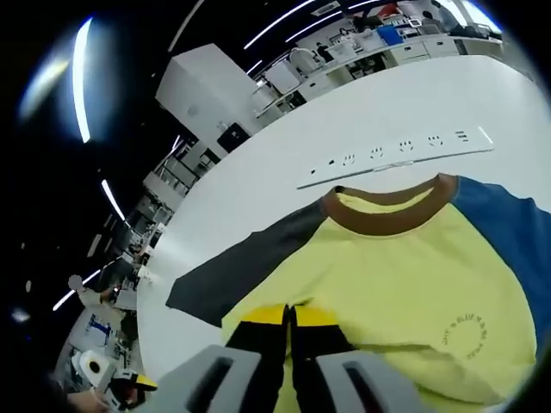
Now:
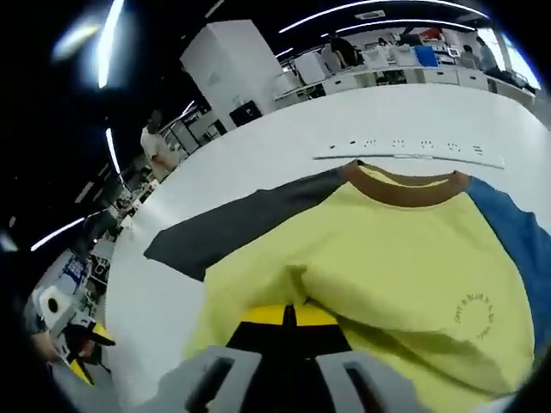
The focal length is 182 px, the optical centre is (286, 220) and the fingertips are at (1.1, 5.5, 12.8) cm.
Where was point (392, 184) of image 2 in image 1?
[372, 213]
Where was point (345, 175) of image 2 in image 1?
[326, 209]
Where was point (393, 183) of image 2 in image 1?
[373, 211]
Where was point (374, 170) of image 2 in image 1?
[354, 196]
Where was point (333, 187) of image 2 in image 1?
[316, 224]
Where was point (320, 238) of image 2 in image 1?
[313, 279]
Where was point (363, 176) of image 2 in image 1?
[343, 209]
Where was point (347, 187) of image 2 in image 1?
[328, 223]
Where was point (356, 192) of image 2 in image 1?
[338, 227]
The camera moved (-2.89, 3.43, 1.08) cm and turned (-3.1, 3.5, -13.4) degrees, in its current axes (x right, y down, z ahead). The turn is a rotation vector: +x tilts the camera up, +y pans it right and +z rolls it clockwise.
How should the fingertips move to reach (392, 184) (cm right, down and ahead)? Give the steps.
Same point in image 1: (372, 213)
Lens distortion: too large to triangulate
Depth ≈ 14.0 cm
Right of the camera ≈ 9.4 cm
Down from the camera ≈ -3.2 cm
Offset = (right, down, depth) − fingertips = (9.4, -3.2, 14.0) − (1.1, 5.5, 12.8) = (8.3, -8.7, 1.2) cm
Between the fingers? no
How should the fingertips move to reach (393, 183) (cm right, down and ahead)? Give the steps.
Same point in image 1: (373, 211)
Lens distortion: too large to triangulate
Depth ≈ 14.1 cm
Right of the camera ≈ 9.6 cm
Down from the camera ≈ -3.3 cm
Offset = (right, down, depth) − fingertips = (9.6, -3.3, 14.1) − (1.1, 5.5, 12.8) = (8.5, -8.8, 1.3) cm
Between the fingers? no
